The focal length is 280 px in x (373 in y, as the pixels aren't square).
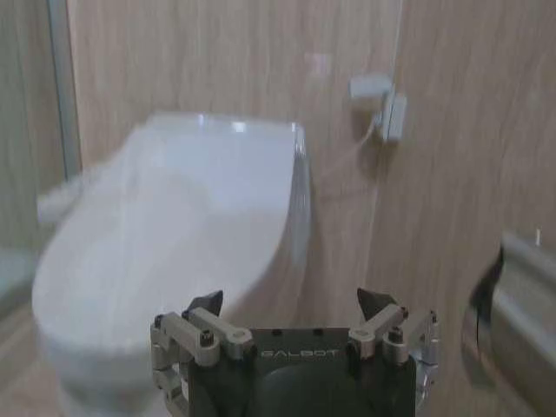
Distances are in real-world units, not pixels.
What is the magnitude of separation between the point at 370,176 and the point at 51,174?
3.357 feet

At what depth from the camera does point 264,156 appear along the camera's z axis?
58.0 centimetres

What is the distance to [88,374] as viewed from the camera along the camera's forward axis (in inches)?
10.53

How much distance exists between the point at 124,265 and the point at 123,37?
71.3 cm

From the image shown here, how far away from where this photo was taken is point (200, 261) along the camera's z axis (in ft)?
1.26

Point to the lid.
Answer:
(174,243)

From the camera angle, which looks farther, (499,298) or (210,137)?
(210,137)

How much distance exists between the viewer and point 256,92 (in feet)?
2.82

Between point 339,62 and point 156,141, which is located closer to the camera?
point 156,141

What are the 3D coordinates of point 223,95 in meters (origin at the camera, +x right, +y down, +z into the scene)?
(-0.179, -0.271, 0.864)

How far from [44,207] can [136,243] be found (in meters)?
0.22

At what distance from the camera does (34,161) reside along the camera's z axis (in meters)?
0.86

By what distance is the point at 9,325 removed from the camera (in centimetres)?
80.7

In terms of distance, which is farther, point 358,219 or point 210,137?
point 358,219

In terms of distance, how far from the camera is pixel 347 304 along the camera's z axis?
94.4cm

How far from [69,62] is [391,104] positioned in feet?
3.21

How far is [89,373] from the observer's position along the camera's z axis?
10.51 inches

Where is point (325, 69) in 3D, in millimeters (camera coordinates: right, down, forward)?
(132, -320, 838)
